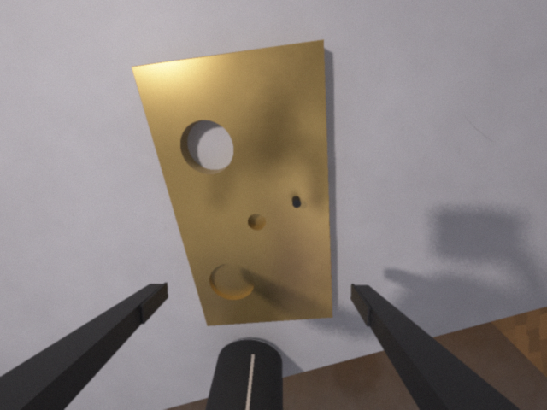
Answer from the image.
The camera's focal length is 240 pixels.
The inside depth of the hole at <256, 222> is 9 mm.
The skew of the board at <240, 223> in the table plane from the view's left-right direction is 83°.
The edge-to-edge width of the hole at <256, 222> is 13 mm.
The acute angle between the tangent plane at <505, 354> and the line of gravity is 0°.
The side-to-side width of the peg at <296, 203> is 6 mm.
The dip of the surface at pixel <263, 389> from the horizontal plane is 90°.
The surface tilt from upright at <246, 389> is 0°.
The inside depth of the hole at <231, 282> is 5 mm.
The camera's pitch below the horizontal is 68°.
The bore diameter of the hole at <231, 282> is 37 mm.
